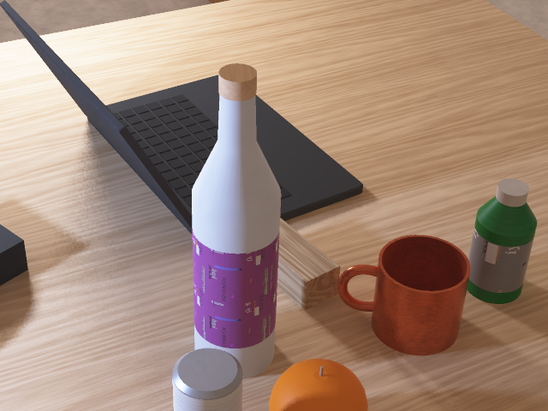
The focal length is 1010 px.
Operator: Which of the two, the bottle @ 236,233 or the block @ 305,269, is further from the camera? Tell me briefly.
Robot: The block is farther.
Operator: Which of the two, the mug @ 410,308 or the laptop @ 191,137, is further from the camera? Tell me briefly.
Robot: The laptop is farther.
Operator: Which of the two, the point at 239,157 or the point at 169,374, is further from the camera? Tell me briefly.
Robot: The point at 169,374 is farther.
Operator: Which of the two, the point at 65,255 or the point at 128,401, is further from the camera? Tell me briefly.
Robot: The point at 65,255 is farther.
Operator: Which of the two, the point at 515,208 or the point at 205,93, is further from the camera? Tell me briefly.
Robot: The point at 205,93 is farther.
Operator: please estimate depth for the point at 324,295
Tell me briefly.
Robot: 1021 mm, roughly.
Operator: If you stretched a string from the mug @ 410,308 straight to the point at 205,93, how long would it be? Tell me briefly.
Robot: Looks like 517 mm.
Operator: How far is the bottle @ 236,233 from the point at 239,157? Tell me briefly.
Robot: Approximately 65 mm.
